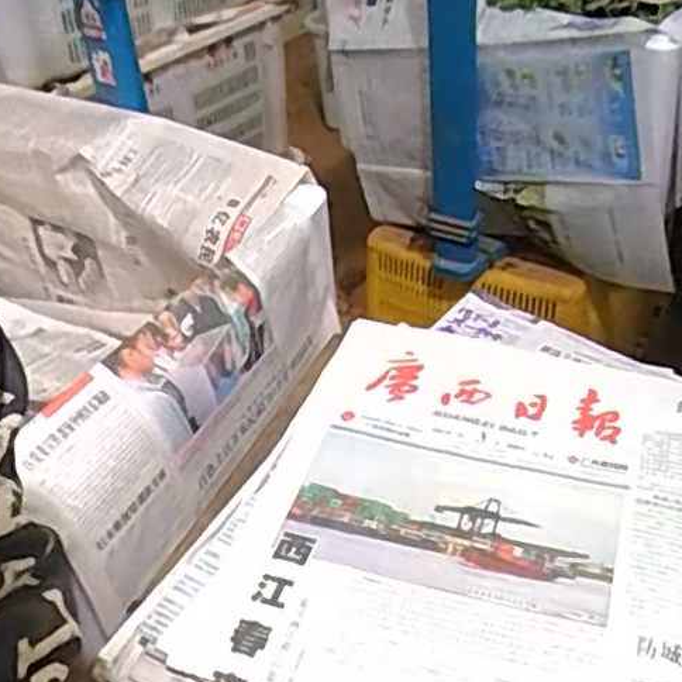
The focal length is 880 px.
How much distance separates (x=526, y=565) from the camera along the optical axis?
0.447m

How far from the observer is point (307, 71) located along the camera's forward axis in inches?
109.94

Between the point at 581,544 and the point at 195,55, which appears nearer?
the point at 581,544

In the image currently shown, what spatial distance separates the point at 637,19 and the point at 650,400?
634mm

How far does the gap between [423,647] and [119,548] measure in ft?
0.873

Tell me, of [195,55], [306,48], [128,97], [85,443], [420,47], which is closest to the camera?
[85,443]

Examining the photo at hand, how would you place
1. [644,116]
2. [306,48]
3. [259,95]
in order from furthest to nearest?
[306,48] → [259,95] → [644,116]

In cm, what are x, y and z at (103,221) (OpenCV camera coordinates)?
(-25.7, -12.9, 95.7)

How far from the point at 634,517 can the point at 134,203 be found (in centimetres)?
61.4

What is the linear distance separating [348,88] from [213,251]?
630mm

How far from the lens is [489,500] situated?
1.575 feet

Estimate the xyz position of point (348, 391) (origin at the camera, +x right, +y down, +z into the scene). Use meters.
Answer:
(0.005, 0.032, 0.553)

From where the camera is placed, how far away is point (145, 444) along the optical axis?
629 mm

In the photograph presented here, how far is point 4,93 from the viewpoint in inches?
39.09

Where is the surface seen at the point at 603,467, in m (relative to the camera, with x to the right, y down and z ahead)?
(0.148, 0.071, 0.492)

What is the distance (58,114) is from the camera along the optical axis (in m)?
0.969

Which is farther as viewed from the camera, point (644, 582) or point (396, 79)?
point (396, 79)

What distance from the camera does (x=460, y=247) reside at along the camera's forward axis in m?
1.337

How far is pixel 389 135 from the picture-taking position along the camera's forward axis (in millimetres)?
1362

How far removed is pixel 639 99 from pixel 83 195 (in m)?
0.656

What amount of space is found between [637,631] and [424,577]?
4.13 inches

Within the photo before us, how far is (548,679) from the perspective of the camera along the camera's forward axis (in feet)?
1.298

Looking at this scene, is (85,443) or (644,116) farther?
(644,116)
